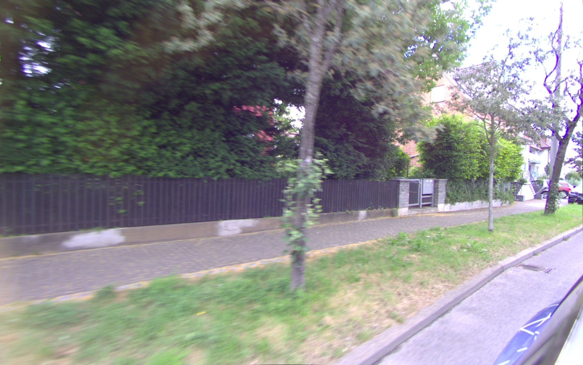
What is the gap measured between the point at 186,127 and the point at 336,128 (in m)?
3.89

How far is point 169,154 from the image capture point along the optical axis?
5.55 m

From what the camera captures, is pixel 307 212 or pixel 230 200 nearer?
pixel 230 200

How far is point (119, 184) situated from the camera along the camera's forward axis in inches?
205

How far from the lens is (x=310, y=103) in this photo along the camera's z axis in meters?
3.28

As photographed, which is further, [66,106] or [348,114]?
[348,114]

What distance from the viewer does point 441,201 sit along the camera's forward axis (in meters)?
12.1

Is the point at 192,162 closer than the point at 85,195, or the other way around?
the point at 85,195

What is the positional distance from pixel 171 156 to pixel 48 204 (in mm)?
1958

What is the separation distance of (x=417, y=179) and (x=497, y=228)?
3605 mm

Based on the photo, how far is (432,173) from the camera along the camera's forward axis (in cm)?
1251

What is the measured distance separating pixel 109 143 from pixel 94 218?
4.20 feet

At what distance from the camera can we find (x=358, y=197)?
29.9 feet

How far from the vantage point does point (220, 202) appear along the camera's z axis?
20.7 ft

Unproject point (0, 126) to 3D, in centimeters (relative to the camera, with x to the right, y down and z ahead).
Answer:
(-386, -67, 406)

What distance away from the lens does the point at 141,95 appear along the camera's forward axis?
15.7ft

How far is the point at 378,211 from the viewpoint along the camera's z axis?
9548 mm

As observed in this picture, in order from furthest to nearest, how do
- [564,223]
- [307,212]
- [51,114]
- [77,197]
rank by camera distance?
1. [564,223]
2. [307,212]
3. [77,197]
4. [51,114]

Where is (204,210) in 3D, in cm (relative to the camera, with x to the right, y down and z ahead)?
(-176, 64, 638)

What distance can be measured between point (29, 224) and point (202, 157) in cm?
283

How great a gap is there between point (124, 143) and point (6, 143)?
1427mm

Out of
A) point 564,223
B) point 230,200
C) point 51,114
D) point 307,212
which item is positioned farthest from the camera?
point 564,223

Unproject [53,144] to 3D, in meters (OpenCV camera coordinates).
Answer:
(-3.55, -0.51, 4.58)
